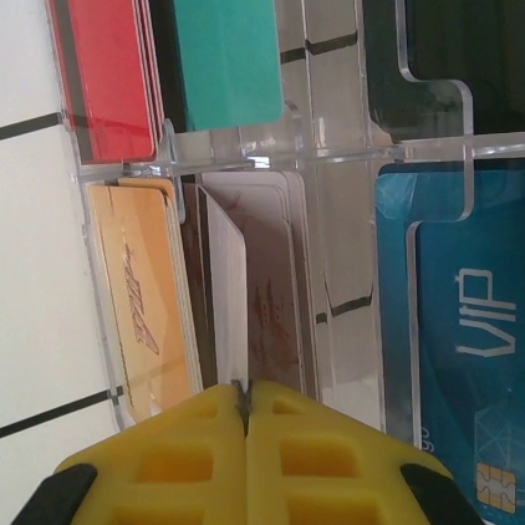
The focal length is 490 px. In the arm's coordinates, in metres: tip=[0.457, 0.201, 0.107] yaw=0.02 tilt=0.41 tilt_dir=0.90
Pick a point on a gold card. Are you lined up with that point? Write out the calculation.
Gold card: at (142, 302)
Spot straight below the gripper: (206, 347)
Offset right in the image ≈ -0.014 m
Offset up in the image ≈ 0.007 m
Image right, in the arm's axes = (cos(yaw), sin(yaw)) = (cos(0.02), sin(0.02)) = (1.000, 0.020)
Image up, in the arm's axes = (-sin(yaw), cos(yaw)) = (-0.020, 1.000)
Move = offset right × image right + offset up × image up = -0.014 × (1.000, 0.020) + 0.007 × (-0.020, 1.000) = (-0.014, 0.007) m
Goal = tip + move = (0.457, 0.201) + (-0.014, 0.007) = (0.443, 0.208) m
Length of the move = √((-0.014)² + 0.007²) = 0.016 m
Lined up (within 0.02 m)? 0.016 < 0.02, so yes
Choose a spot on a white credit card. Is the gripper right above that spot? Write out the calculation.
White credit card: at (225, 290)
Spot straight below the gripper: (206, 347)
Offset right in the image ≈ 0.003 m
Offset up in the image ≈ 0.018 m
Image right, in the arm's axes = (cos(yaw), sin(yaw)) = (cos(0.02), sin(0.02)) = (1.000, 0.020)
Image up, in the arm's axes = (-sin(yaw), cos(yaw)) = (-0.020, 1.000)
Move = offset right × image right + offset up × image up = 0.003 × (1.000, 0.020) + 0.018 × (-0.020, 1.000) = (0.003, 0.018) m
Goal = tip + move = (0.457, 0.201) + (0.003, 0.018) = (0.460, 0.219) m
Length of the move = √(0.003² + 0.018²) = 0.018 m
Lined up (within 0.02 m)? 0.018 < 0.02, so yes
